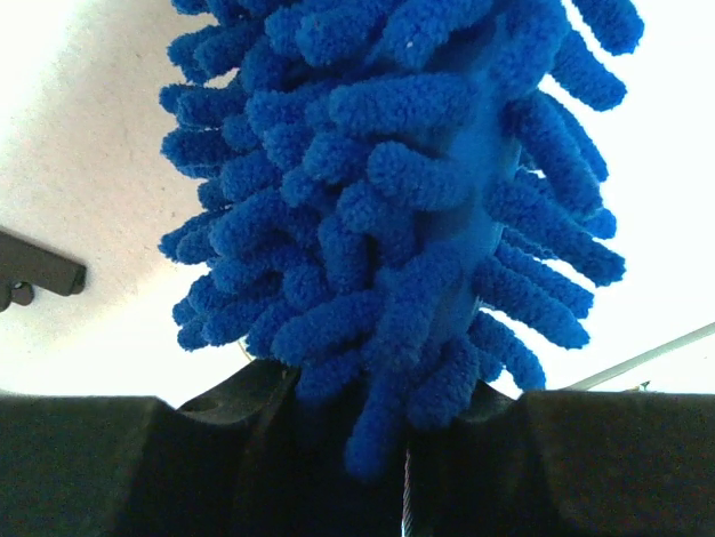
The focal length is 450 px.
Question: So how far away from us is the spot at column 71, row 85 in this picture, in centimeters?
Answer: 22.8

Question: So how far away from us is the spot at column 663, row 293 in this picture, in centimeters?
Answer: 21.0

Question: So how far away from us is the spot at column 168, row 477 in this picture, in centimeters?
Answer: 3.9

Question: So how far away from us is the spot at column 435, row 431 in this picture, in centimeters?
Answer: 6.7

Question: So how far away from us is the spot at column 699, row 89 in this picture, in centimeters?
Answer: 18.0

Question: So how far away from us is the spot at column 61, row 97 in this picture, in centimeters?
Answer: 23.2

